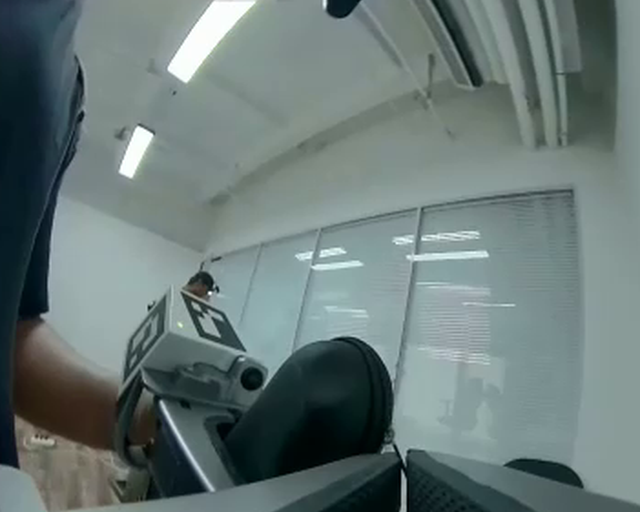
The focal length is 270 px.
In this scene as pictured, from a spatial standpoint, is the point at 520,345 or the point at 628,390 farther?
the point at 520,345

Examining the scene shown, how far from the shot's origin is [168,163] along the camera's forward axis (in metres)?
4.015

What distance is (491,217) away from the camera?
1.605m

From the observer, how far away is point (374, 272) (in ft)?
7.038

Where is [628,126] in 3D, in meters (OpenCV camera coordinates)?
(1.421, -0.774, 0.807)

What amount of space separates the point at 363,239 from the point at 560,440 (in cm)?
203.5

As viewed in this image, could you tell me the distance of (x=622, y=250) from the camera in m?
0.910

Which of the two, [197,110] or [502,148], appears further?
[197,110]

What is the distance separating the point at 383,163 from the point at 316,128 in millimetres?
897

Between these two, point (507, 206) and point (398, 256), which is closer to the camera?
point (507, 206)

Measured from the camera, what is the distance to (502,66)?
4.140ft

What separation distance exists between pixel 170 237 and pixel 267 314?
8.322 feet

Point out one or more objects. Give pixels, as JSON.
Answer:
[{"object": "case", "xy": [310, 399]}]

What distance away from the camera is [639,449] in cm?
44.3

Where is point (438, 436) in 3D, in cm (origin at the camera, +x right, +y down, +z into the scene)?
(64.8, 105.4, 127.7)

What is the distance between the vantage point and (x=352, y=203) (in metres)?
2.651

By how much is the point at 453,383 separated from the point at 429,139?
80.38 inches

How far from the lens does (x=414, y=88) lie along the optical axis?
224.0cm
